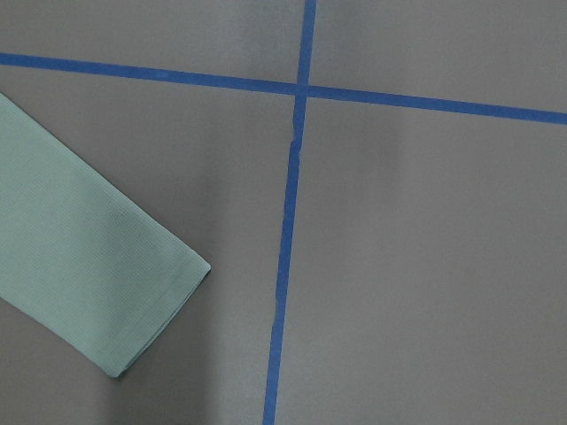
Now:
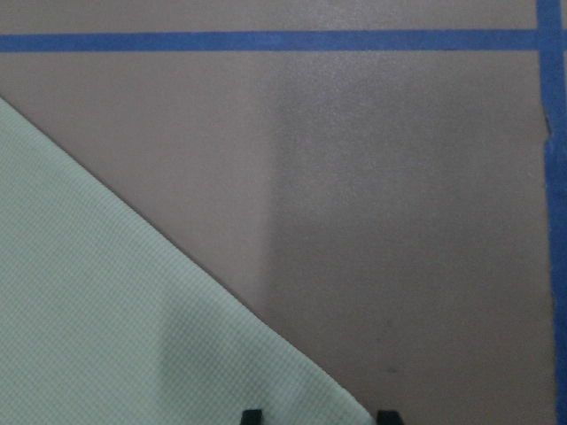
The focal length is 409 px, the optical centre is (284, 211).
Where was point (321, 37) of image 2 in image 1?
[189, 76]
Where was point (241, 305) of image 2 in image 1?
[146, 212]
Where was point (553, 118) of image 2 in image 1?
[296, 130]
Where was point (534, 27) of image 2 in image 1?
[295, 82]
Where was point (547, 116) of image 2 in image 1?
[294, 129]
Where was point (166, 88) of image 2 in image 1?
[104, 96]
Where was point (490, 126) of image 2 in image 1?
[268, 132]
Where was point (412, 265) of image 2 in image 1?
[226, 196]
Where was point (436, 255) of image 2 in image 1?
[237, 192]
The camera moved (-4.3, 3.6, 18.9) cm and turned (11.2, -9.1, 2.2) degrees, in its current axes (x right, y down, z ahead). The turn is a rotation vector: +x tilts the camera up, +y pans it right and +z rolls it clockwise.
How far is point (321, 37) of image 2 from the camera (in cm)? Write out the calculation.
Match in image 1: (189, 76)
Lens distortion: small
Without the rotation = (189, 76) rotated by (-11.2, 9.1, -2.2) degrees = (255, 165)
Shift in y = 165 - 37 = 128 px
Pixels from centre = 165 - 211 = -46 px
Depth = (focal length * move down - pixels from centre * move ahead) / shift = (409 * 3.6 - (-46) * 18.9) / 128 = (1472.4 - (-869.4)) / 128 = 2341.8 / 128 = 18.3 cm
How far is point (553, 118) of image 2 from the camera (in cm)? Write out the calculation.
Match in image 1: (296, 130)
Lens distortion: small
Without the rotation = (296, 130) rotated by (-11.2, 9.1, -2.2) degrees = (360, 209)
Shift in x = 360 - 553 = -193 px
Pixels from centre = 360 - 284 = 76 px
Depth = (focal length * move right - pixels from centre * move ahead) / shift = (409 * (-4.3) - 76 * 18.9) / (-193) = (-1758.7 - 1436.4) / (-193) = -3195.1 / (-193) = 16.6 cm
